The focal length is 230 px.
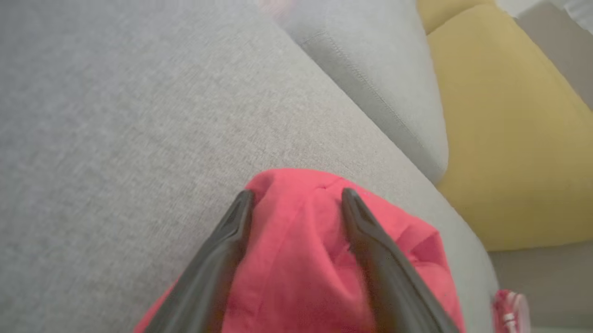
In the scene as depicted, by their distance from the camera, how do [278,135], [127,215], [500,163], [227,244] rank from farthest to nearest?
[500,163], [278,135], [127,215], [227,244]

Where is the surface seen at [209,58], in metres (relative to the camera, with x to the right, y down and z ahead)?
(-0.062, -0.084, 0.160)

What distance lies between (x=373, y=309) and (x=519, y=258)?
944mm

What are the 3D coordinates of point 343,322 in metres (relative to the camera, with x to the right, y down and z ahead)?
(0.014, 0.045, 0.069)

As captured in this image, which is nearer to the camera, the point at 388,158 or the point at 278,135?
the point at 278,135

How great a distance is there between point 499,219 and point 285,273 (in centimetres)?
76.5

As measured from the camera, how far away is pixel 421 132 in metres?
0.554

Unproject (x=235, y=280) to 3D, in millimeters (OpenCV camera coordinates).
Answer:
(-20, 35, 76)

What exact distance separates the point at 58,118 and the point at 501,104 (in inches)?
38.31

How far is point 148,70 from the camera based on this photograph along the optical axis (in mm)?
129

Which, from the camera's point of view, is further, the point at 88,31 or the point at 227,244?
the point at 88,31

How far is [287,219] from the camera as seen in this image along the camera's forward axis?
80 millimetres

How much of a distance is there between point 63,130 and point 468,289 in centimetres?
45.7

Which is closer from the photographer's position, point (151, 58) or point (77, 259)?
point (77, 259)

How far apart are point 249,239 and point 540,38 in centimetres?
179.5

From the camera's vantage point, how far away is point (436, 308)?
5.5 centimetres

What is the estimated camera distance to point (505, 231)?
0.629m

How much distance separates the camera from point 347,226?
8.9cm

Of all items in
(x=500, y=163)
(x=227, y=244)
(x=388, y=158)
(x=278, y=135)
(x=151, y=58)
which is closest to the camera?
(x=227, y=244)

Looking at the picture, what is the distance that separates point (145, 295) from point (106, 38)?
0.138m

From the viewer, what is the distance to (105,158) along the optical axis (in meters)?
0.103

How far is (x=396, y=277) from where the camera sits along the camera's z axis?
63 millimetres

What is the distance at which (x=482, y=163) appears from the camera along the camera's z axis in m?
0.627
